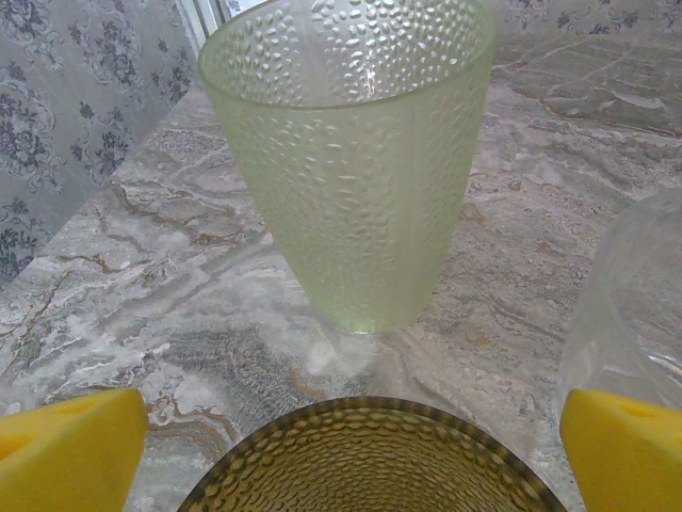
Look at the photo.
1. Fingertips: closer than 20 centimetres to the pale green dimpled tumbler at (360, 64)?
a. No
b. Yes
b
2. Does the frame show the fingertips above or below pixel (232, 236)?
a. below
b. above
a
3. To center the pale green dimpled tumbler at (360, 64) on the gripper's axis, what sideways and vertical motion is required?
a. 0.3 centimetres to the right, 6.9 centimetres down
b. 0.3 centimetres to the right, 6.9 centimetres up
b
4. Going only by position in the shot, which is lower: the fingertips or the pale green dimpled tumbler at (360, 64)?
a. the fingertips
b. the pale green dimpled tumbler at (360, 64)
a
